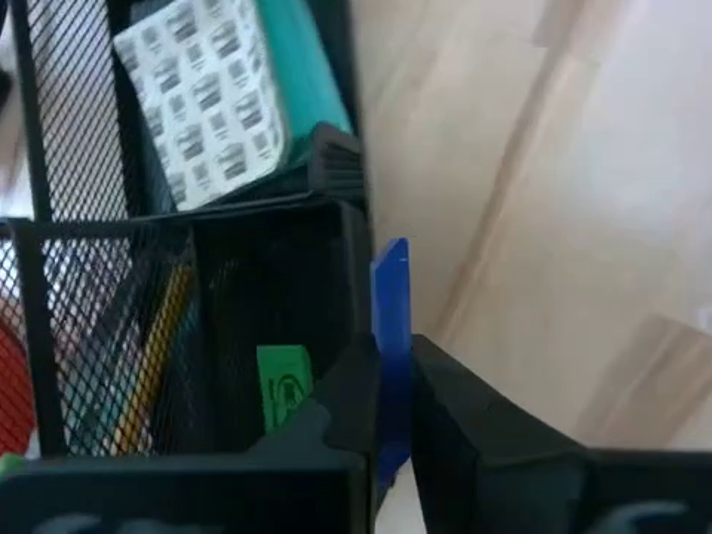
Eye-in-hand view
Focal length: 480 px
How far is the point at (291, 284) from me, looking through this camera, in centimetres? 18.7 centimetres.
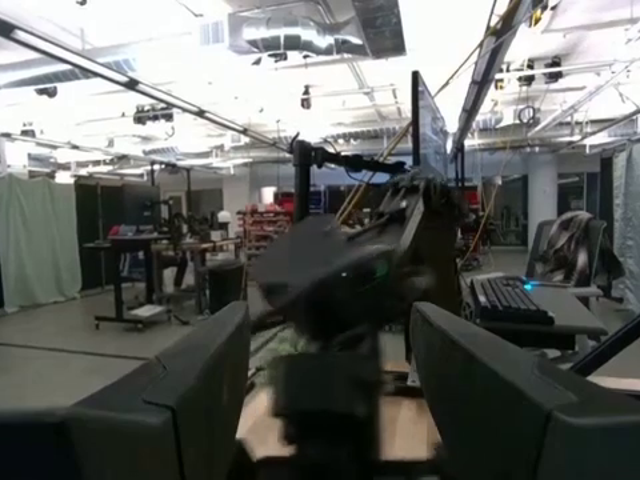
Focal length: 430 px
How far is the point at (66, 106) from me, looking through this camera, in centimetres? 496.4 centimetres.
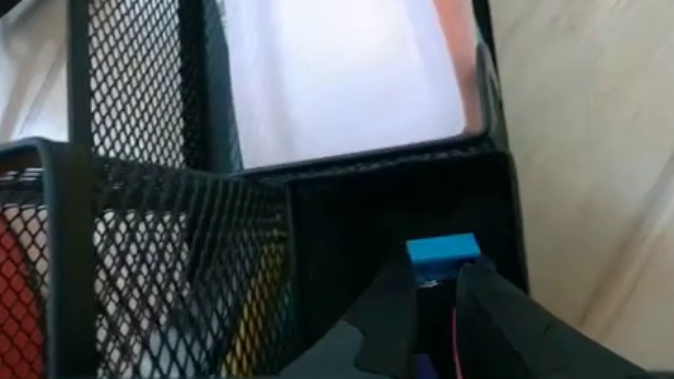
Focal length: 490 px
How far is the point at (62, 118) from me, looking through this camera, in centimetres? 20.4 centimetres.
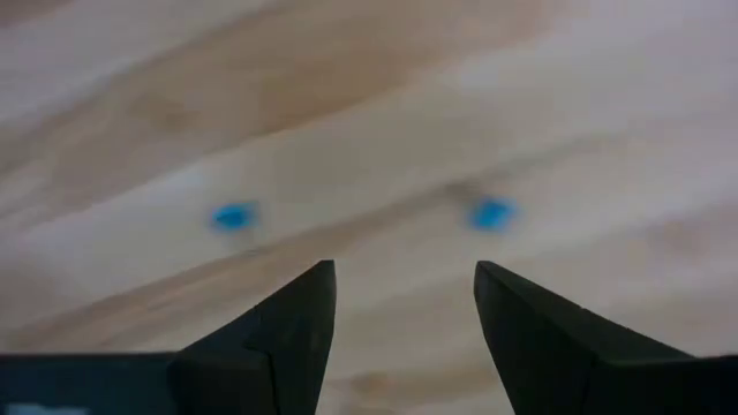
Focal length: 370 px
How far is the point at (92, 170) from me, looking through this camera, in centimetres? 15.5 centimetres.
